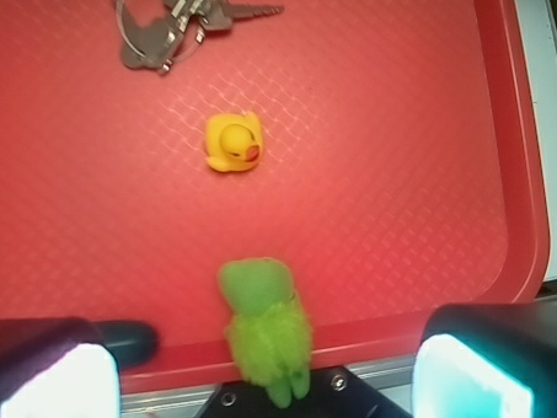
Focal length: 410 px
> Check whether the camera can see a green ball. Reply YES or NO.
NO
> Can you see the green animal? Reply YES or NO.
YES
